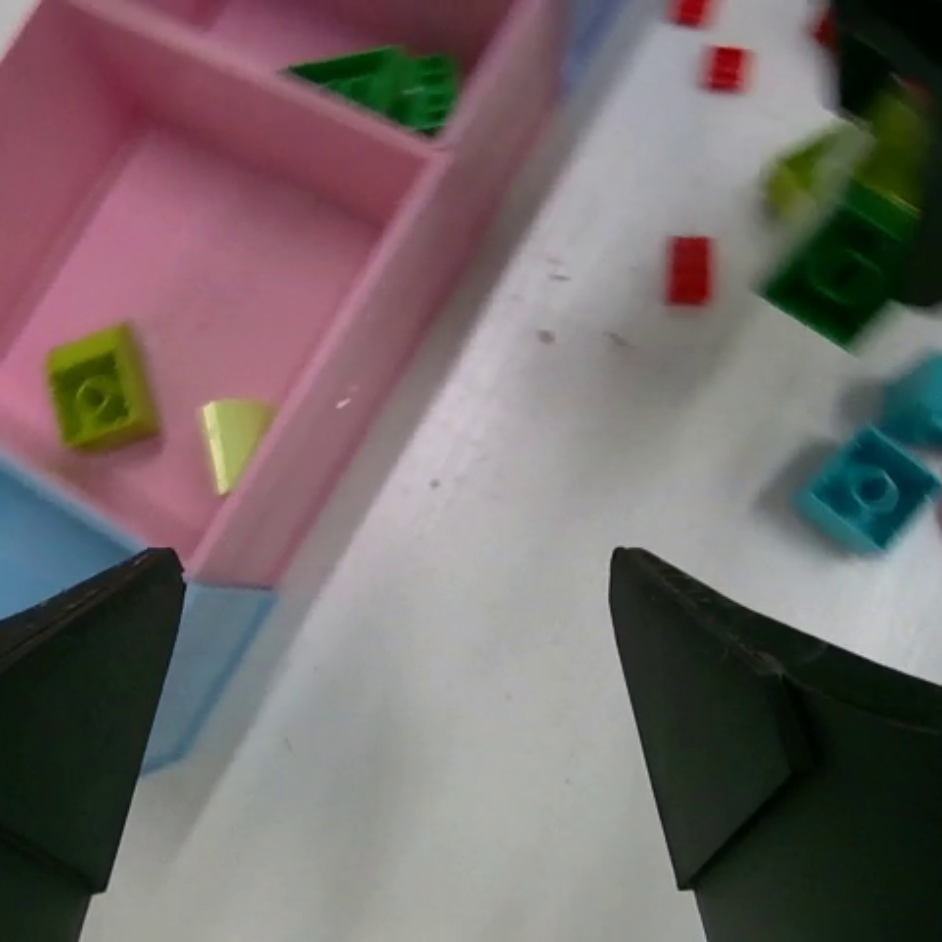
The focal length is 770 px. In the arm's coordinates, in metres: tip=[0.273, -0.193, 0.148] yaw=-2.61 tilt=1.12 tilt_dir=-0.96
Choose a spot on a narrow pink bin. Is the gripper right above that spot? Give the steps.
Narrow pink bin: pixel (136, 171)
Spot straight below the gripper: (471, 606)
Error right in the image ≈ -0.139 m
Error up in the image ≈ 0.187 m
Image right, in the arm's axes = (cos(yaw), sin(yaw)) = (cos(-2.61), sin(-2.61)) = (-0.862, -0.507)
Image up, in the arm's axes = (-sin(yaw), cos(yaw)) = (0.507, -0.862)
Move = error right × image right + error up × image up = -0.139 × (-0.862, -0.507) + 0.187 × (0.507, -0.862) = (0.215, -0.091) m
New position = tip + move = (0.273, -0.193) + (0.215, -0.091) = (0.488, -0.284) m
Length of the move = √(0.215² + (-0.091)²) = 0.233 m
Lined up (within 0.02 m)? 0.233 ≥ 0.02, so no
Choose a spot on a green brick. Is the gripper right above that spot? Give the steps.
Green brick: pixel (103, 401)
Spot straight below the gripper: (471, 606)
Error right in the image ≈ -0.141 m
Error up in the image ≈ 0.080 m
Image right, in the arm's axes = (cos(yaw), sin(yaw)) = (cos(-2.61), sin(-2.61)) = (-0.862, -0.507)
Image up, in the arm's axes = (-sin(yaw), cos(yaw)) = (0.507, -0.862)
Move = error right × image right + error up × image up = -0.141 × (-0.862, -0.507) + 0.080 × (0.507, -0.862) = (0.162, 0.003) m
New position = tip + move = (0.273, -0.193) + (0.162, 0.003) = (0.435, -0.190) m
Length of the move = √(0.162² + 0.003²) = 0.162 m
Lined up (within 0.02 m)? 0.162 ≥ 0.02, so no
